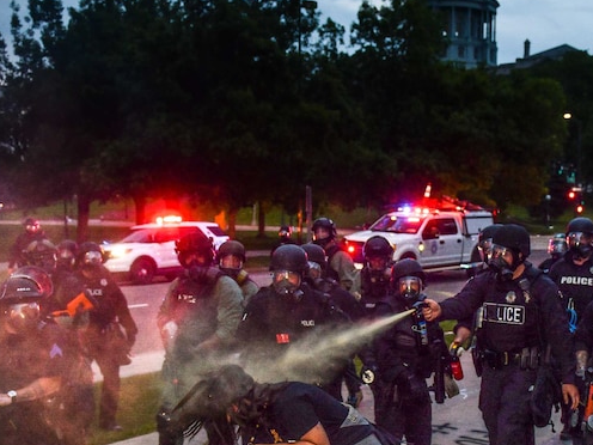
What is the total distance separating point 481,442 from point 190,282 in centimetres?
346

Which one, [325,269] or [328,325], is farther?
[325,269]

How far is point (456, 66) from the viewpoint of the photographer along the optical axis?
1810 inches

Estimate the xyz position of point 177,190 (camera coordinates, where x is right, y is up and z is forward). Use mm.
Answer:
(-4527, 1192, 30545)

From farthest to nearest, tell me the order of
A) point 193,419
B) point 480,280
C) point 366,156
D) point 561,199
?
point 561,199 > point 366,156 > point 480,280 > point 193,419

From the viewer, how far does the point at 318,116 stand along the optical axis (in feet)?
94.5

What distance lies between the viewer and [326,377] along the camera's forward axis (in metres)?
5.78

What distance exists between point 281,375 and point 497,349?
1506 mm

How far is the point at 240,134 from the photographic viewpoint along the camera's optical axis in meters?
27.8

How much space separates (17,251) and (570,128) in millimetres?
69524

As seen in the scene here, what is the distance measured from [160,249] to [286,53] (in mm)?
10808

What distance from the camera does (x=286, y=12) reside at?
102ft

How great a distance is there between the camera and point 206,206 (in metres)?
35.8

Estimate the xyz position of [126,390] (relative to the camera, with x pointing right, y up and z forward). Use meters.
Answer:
(-2.05, -2.02, 9.53)

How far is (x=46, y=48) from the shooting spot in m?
36.2

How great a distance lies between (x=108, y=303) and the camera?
24.5 feet

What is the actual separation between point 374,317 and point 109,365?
2881 mm

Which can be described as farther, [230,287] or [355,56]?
[355,56]

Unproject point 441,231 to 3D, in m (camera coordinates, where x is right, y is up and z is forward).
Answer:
(4.21, -0.26, 23.01)

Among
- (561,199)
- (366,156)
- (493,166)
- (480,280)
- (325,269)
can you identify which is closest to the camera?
(480,280)

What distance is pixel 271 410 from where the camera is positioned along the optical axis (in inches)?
156

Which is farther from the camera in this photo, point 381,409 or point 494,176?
point 494,176

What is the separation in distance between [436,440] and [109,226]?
52580 millimetres
